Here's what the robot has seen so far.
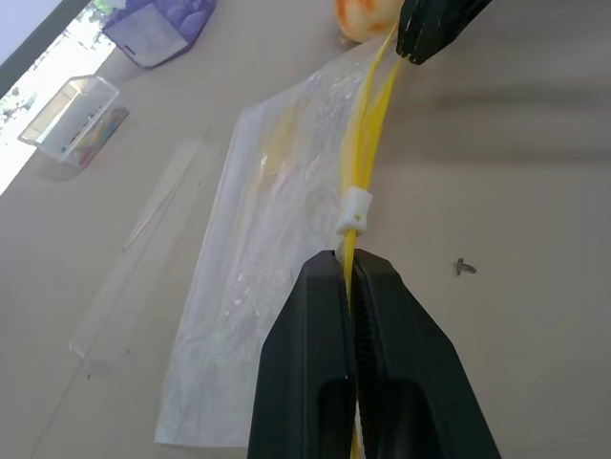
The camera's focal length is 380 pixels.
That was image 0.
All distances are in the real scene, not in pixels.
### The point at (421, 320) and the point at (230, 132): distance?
~23.7 cm

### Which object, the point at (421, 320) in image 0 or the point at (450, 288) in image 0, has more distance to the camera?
Farther: the point at (450, 288) in image 0

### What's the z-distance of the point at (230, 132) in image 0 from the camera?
Looks like 27.4 cm.

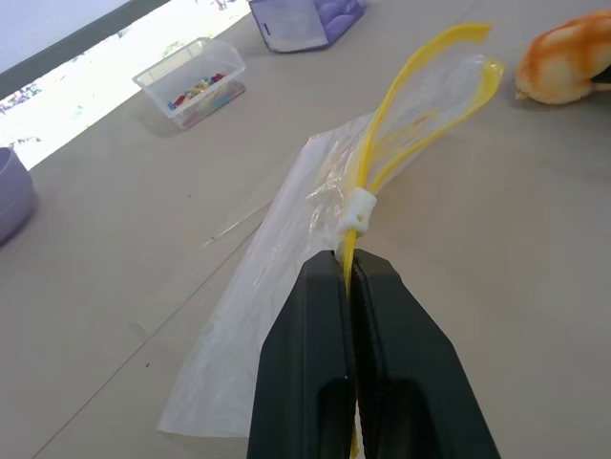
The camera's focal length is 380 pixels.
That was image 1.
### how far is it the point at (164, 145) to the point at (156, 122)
My estimate is 6.6 cm.

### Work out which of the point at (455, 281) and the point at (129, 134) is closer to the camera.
That's the point at (455, 281).

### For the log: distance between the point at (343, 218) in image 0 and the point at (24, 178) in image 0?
Roughly 53.0 cm.

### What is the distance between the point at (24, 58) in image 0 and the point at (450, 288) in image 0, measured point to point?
roughly 77.3 cm

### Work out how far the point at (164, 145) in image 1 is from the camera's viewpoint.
Estimated at 38.6 cm.

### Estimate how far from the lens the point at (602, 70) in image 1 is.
Roughly 19.9 cm from the viewpoint.

